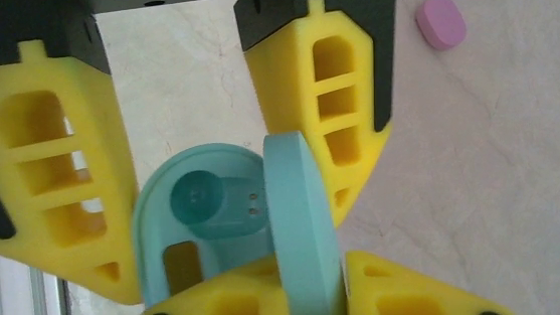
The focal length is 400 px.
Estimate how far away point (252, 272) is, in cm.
7.8
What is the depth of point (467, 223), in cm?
42.0
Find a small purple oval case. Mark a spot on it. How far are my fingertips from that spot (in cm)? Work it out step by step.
Where the fingertips would meet: pixel (323, 272), depth: about 9.3 cm
Small purple oval case: pixel (438, 18), depth: about 41.8 cm
Forward = object depth - fingertip depth = 41.8 - 9.3 = 32.5 cm
Right of the fingertips: about 12.8 cm
Down from the fingertips: about -14.6 cm
Distance = sqrt(forward^2 + right^2 + down^2) = sqrt(32.5^2 + 12.8^2 + (-14.6)^2) = 37.9 cm
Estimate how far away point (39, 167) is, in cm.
7.7
